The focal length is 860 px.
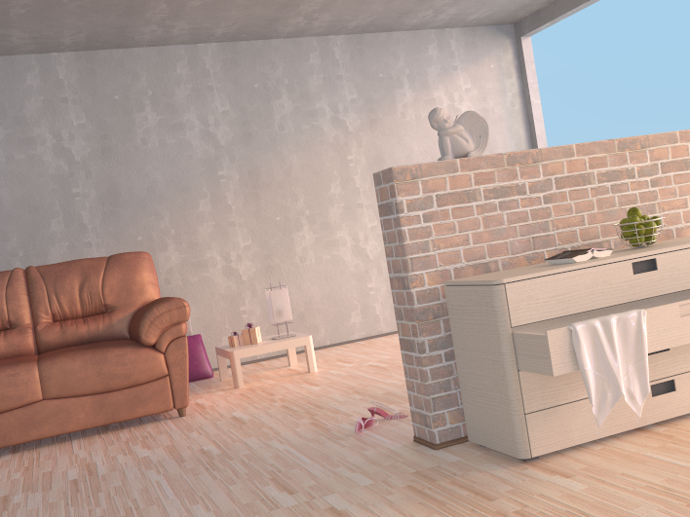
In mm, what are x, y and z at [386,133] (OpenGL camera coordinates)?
(342, 1028, -7102)

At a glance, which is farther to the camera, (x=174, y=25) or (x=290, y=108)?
(x=290, y=108)

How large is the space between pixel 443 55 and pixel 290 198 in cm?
184

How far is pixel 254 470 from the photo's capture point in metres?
3.34

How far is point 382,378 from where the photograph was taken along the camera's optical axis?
4.97 meters

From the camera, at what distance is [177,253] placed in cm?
653

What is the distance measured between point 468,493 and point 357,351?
12.2ft

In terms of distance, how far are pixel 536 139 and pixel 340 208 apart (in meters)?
1.89

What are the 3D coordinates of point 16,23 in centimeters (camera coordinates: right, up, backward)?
(-204, 146, -550)

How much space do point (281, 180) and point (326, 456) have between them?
373 cm

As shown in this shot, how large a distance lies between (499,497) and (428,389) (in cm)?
71

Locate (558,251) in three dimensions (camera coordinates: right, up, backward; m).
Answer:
(0.85, 0.03, -3.38)

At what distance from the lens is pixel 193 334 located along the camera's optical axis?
6555 millimetres

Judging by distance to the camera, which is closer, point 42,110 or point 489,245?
point 489,245

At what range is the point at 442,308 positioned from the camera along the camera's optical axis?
3212mm

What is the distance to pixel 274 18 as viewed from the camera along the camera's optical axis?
245 inches

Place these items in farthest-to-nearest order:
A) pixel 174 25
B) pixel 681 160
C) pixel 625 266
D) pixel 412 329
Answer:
pixel 174 25, pixel 681 160, pixel 412 329, pixel 625 266

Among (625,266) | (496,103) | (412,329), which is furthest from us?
(496,103)

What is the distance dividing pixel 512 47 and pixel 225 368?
12.4 ft

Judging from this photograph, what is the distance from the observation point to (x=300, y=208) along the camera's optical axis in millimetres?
6847

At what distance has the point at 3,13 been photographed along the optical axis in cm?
525

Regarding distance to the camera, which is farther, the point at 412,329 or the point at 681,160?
the point at 681,160

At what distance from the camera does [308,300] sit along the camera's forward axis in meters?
6.85
